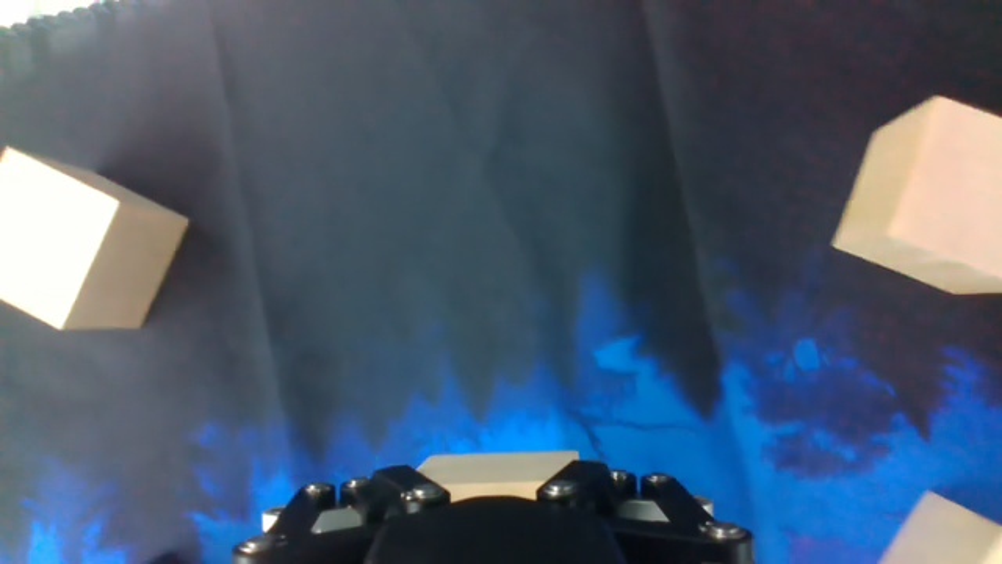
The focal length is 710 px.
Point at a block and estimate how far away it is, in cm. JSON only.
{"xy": [919, 226], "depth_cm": 27.9}
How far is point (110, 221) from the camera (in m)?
0.307
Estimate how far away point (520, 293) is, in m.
0.350
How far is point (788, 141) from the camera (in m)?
0.342
